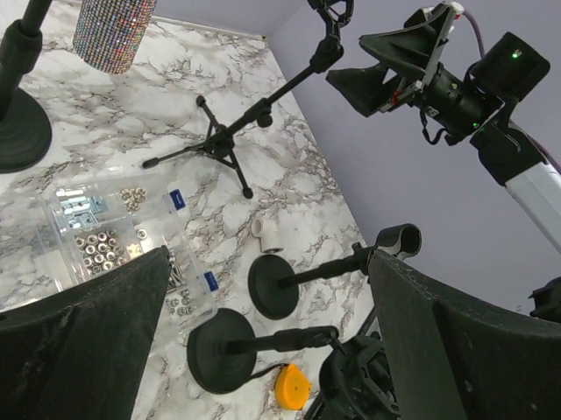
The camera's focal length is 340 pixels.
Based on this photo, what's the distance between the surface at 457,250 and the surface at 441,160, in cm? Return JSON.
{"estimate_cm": 22.3}
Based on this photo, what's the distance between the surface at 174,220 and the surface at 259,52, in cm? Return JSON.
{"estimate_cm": 53.7}
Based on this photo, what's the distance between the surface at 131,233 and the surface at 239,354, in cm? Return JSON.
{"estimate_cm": 21.6}
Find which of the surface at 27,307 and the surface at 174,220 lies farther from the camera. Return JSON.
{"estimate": "surface at 174,220"}
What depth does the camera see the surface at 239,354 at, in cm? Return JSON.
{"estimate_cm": 46.5}
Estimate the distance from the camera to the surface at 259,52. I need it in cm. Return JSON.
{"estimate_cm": 82.8}
